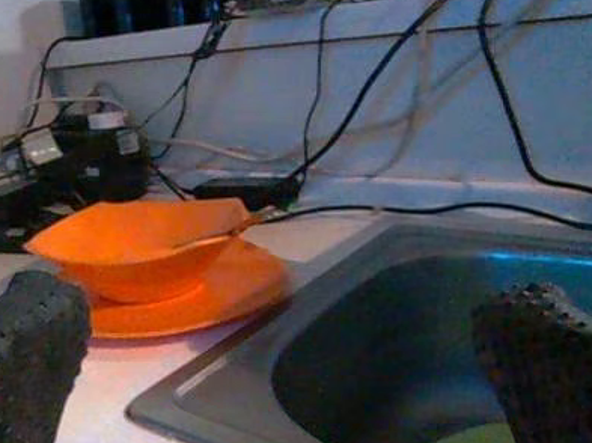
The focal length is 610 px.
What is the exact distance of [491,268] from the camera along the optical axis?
1.924ft

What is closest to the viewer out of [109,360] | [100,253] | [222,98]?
[109,360]

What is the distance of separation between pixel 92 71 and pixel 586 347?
97.8 centimetres

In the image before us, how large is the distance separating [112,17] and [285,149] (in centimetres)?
39.9

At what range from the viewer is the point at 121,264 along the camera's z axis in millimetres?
444

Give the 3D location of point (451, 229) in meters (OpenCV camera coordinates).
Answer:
(0.159, 0.009, 0.643)

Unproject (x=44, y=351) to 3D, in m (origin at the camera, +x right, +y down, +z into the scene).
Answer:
(-0.035, 0.018, 0.080)

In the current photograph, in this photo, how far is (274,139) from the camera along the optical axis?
0.79 meters

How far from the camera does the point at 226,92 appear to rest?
0.81 meters

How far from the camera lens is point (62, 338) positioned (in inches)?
3.40

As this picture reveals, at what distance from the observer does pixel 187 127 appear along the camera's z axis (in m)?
0.86

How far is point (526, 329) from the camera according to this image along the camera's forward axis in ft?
0.30

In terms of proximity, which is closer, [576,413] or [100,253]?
[576,413]

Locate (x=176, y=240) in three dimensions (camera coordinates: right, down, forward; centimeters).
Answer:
(-11.6, 1.8, 57.6)

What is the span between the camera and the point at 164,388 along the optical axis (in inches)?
14.67

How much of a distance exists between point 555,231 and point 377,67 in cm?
24.0

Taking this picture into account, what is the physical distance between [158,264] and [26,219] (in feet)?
1.02

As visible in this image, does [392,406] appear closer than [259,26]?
Yes

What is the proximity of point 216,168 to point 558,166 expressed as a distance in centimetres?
43.7

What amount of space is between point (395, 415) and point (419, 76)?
349 mm

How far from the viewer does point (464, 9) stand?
2.010ft

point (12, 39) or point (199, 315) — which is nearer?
point (199, 315)

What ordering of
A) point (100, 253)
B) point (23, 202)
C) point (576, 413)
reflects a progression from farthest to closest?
1. point (23, 202)
2. point (100, 253)
3. point (576, 413)
